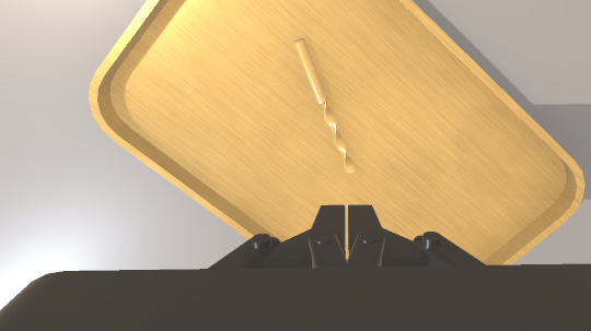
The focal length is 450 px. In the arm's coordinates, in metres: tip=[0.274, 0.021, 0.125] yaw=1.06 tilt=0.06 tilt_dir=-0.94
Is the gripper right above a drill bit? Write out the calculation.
Drill bit: at (323, 101)
Going straight down, the gripper lands at: (350, 116)
Offset right in the picture ≈ -0.013 m
Offset up in the picture ≈ 0.010 m
Picture right, in the arm's axes = (cos(yaw), sin(yaw)) = (cos(1.06), sin(1.06)) = (0.489, 0.872)
Picture up, in the arm's axes = (-sin(yaw), cos(yaw)) = (-0.872, 0.489)
Move = offset right × picture right + offset up × picture up = -0.013 × (0.489, 0.872) + 0.010 × (-0.872, 0.489) = (-0.015, -0.006) m
Target = tip + move = (0.274, 0.021) + (-0.015, -0.006) = (0.259, 0.015) m
Distance to move = √((-0.015)² + (-0.006)²) = 0.016 m
Lined up (within 0.02 m)? 0.016 < 0.02, so yes
